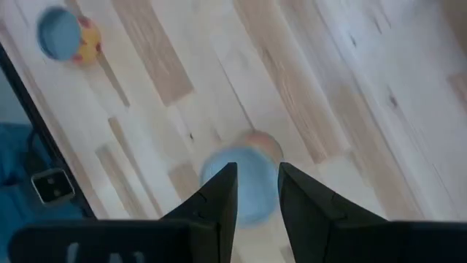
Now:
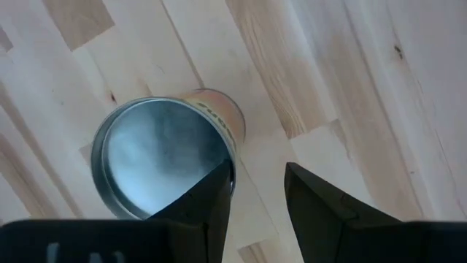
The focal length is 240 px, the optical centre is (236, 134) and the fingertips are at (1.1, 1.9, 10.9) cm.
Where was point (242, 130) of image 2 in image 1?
[281, 157]
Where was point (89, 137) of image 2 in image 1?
[175, 163]
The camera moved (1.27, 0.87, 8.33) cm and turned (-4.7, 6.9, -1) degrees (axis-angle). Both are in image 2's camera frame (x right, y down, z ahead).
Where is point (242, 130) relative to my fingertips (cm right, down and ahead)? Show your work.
In image 1: (281, 157)
Lens distortion: small
Without the rotation = (281, 157) rotated by (4.7, -6.9, 1) degrees = (251, 138)
Parallax in x = 251 − 242 = 9 px, too small to triangulate
Estimated depth ≈ 18.0 cm
Right of the camera = (x − centre x) × depth / focal length = (242 − 236) × 18.0 / 240 = 0.5 cm
Down from the camera = (y − centre y) × depth / focal length = (130 − 134) × 18.0 / 240 = -0.3 cm
Offset = (right, down, depth) − fingertips = (0.5, -0.3, 18.0) − (1.1, 1.9, 10.9) = (-0.6, -2.2, 7.1) cm
Is that point where the fingertips would close? no
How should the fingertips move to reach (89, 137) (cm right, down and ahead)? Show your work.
In image 1: (175, 163)
Lens distortion: small
Without the rotation = (175, 163) rotated by (4.7, -6.9, 1) degrees = (143, 143)
Parallax in x = 143 − 89 = 54 px
Pixels from centre = 143 − 236 = -93 px
Depth = (focal length × move right − pixels from centre × move ahead) / parallax = (240 × 1.27 − (-93) × 8.33) / 54 = (304.8 − (-774.69)) / 54 = 1079.49 / 54 = 20.0 cm
Right of the camera ≈ -12.4 cm
Down from the camera ≈ 0.3 cm
Offset = (right, down, depth) − fingertips = (-12.4, 0.3, 20.0) − (1.1, 1.9, 10.9) = (-13.5, -1.6, 9.1) cm
Is that point where the fingertips would close? no
